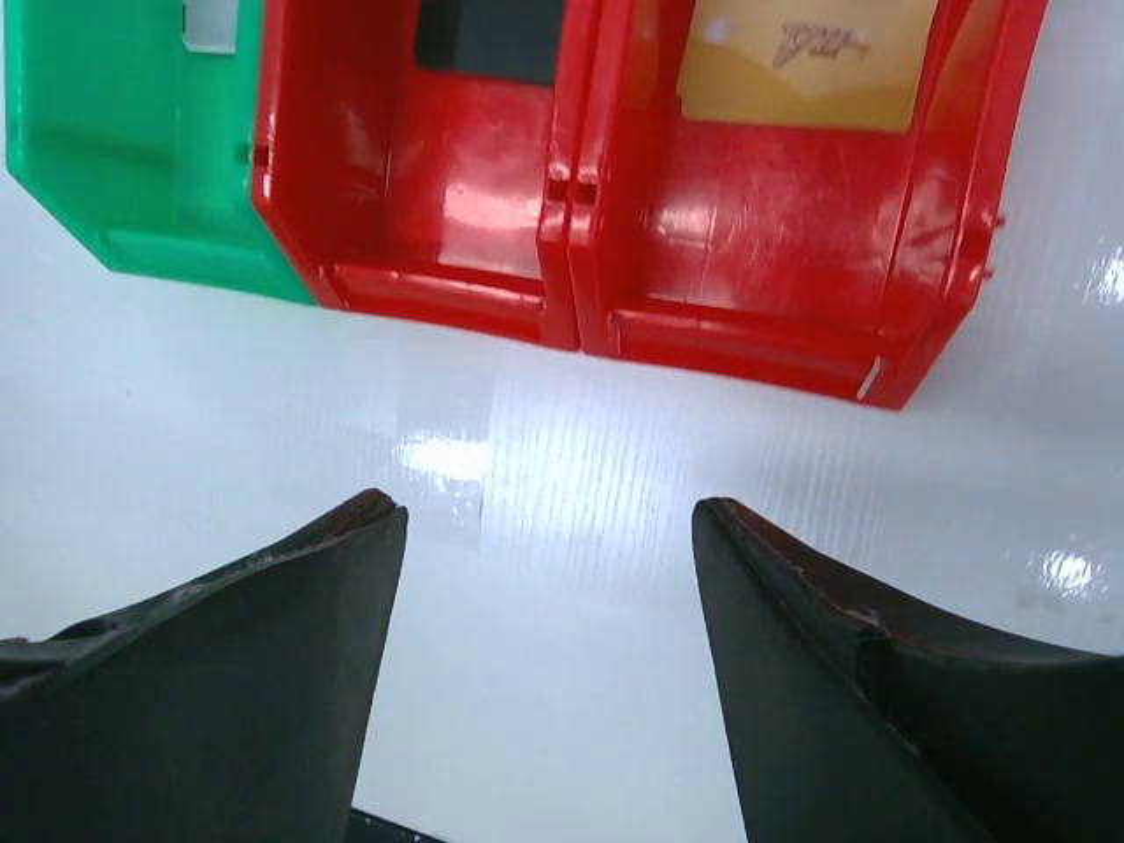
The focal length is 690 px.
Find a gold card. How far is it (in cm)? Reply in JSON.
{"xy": [775, 62], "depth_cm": 25.9}
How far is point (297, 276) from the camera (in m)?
0.277
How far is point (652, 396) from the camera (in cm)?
29.3
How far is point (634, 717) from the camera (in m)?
0.325
